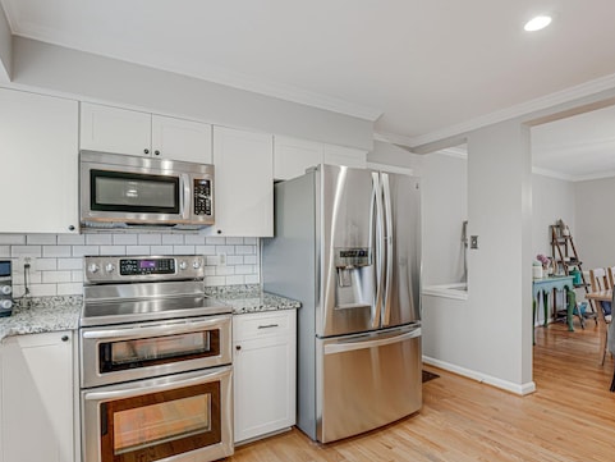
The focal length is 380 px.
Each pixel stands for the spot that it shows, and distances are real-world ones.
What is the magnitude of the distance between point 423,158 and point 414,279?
2.16 meters

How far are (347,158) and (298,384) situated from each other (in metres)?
1.86

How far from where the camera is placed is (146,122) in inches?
94.2

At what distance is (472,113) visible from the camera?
3.58 m

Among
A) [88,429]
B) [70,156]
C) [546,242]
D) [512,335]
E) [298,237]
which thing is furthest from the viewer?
[546,242]

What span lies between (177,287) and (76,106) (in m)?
1.28

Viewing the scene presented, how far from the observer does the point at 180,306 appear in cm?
226

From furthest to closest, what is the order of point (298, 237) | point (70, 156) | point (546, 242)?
point (546, 242), point (298, 237), point (70, 156)

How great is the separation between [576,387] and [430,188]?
2.40 meters

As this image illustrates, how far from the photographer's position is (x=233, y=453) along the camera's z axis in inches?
89.5

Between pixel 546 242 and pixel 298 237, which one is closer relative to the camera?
pixel 298 237

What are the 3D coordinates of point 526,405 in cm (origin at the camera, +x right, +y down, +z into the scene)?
(173, 139, 312)

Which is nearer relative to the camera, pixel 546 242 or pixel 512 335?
pixel 512 335

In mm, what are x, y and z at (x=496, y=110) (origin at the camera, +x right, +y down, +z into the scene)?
(1653, -1052, 3506)

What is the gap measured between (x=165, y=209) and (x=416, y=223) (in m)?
1.75

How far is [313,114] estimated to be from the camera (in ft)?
10.1

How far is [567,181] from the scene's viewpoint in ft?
23.7

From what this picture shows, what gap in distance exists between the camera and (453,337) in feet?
12.7

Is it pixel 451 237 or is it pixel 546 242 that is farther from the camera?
pixel 546 242

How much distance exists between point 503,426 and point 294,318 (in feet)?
5.49

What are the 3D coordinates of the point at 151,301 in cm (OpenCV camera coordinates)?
(-103, 47, 246)

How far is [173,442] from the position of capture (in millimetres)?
2062

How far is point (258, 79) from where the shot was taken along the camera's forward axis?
273cm
